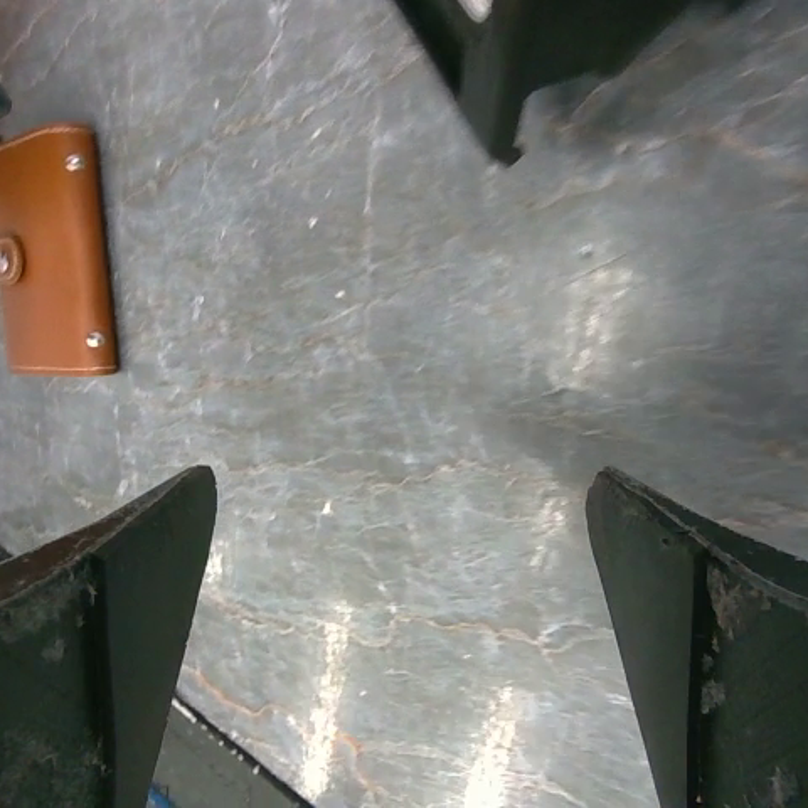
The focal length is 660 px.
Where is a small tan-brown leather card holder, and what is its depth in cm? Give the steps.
Pixel: (46, 261)
Endpoints: (33, 132), (58, 373)
Size in the image = √((58 - 33)² + (373 - 132)²) = 242 px
True size ≈ 10.3 cm
Distance from the camera = focal length · true size / size in the image = 660 · 10.3 / 242 = 28.1 cm
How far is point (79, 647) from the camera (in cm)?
8.9
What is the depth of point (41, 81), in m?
0.297
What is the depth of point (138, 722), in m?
0.107
